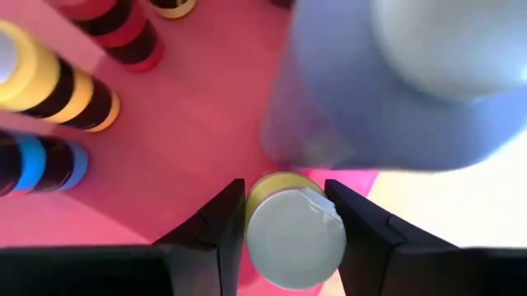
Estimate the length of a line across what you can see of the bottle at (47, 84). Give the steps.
Real span ≈ 2.8 cm
Edges: (28, 114), (64, 60)
Span in pixels = √((64 - 28)² + (114 - 60)²) = 65 px
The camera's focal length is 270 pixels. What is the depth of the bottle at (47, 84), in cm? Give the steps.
Distance from the camera = focal length × real span / span in pixels = 270 × 2.8 / 65 = 11.6 cm
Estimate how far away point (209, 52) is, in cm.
18.8
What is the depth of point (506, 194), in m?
0.192
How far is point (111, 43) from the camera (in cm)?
13.9
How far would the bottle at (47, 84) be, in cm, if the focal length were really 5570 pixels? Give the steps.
Distance from the camera = focal length × real span / span in pixels = 5570 × 2.8 / 65 = 239.9 cm
